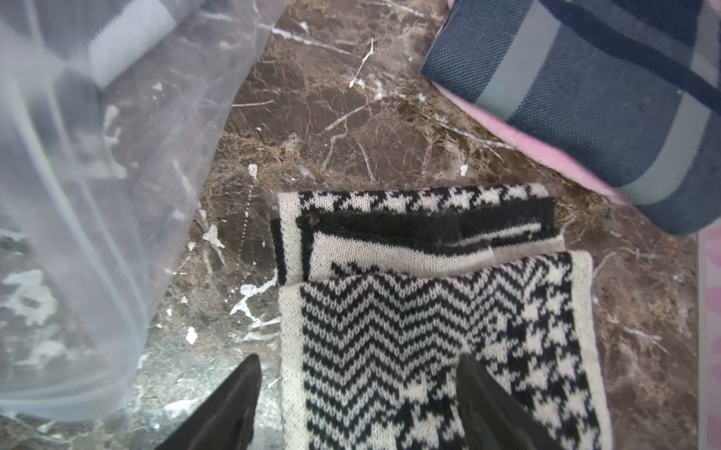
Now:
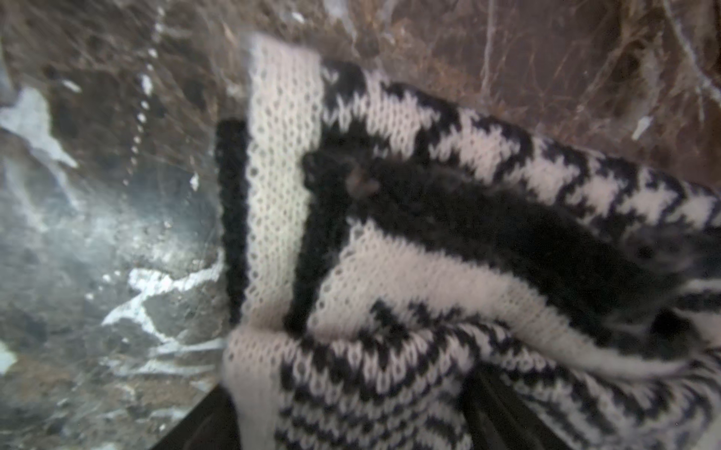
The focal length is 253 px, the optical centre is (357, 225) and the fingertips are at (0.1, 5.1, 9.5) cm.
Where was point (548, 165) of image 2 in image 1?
[395, 199]
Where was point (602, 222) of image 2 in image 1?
[436, 213]
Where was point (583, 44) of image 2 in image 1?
[411, 150]
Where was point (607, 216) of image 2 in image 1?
[438, 210]
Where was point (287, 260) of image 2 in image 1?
[298, 258]
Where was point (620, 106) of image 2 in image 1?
[445, 165]
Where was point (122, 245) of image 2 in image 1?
[238, 275]
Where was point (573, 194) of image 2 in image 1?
[414, 206]
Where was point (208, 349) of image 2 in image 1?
[274, 323]
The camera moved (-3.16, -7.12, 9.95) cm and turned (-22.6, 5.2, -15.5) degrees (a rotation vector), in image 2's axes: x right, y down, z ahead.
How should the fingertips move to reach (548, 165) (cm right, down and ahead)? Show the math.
Same point in image 1: (395, 199)
Lens distortion: small
With the camera's turn undone = (395, 199) rotated by (22.6, -5.2, 15.5) degrees = (396, 100)
Disparity in x = 396 - 548 = -152 px
Pixels from centre = 396 - 357 = 39 px
Depth = (focal length · move right - pixels from centre · move ahead) / disparity = (253 · (-3.16) - 39 · 9.95) / (-152) = (-799.48 - 388.05) / (-152) = -1187.53 / (-152) = 7.8 cm
Right of the camera = (x - centre x) · depth / focal length = (548 - 357) · 7.8 / 253 = 5.9 cm
Down from the camera = (y - centre y) · depth / focal length = (165 - 225) · 7.8 / 253 = -1.8 cm
Offset = (right, down, depth) - fingertips = (5.9, -1.8, 7.8) - (0.1, 5.1, 9.5) = (5.8, -6.9, -1.7) cm
Would closing now pinch that exact spot? no
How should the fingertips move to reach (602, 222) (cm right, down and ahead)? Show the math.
Same point in image 1: (436, 213)
Lens distortion: small
With the camera's turn undone = (436, 213) rotated by (22.6, -5.2, 15.5) degrees = (431, 129)
Disparity in x = 431 - 602 = -171 px
Pixels from centre = 431 - 357 = 74 px
Depth = (focal length · move right - pixels from centre · move ahead) / disparity = (253 · (-3.16) - 74 · 9.95) / (-171) = (-799.48 - 736.3) / (-171) = -1535.78 / (-171) = 9.0 cm
Right of the camera = (x - centre x) · depth / focal length = (602 - 357) · 9.0 / 253 = 8.7 cm
Down from the camera = (y - centre y) · depth / focal length = (222 - 225) · 9.0 / 253 = -0.1 cm
Offset = (right, down, depth) - fingertips = (8.7, -0.1, 9.0) - (0.1, 5.1, 9.5) = (8.6, -5.2, -0.5) cm
Would closing now pinch that exact spot? no
